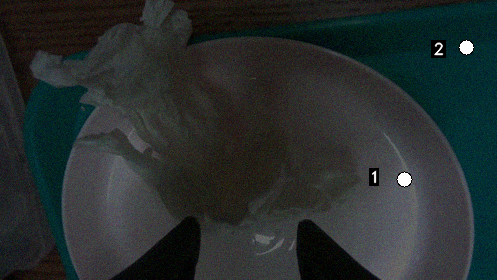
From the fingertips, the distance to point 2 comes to 119 millimeters.
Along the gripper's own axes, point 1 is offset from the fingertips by 70 millimeters right, 8 millimeters up and 22 millimeters forward.
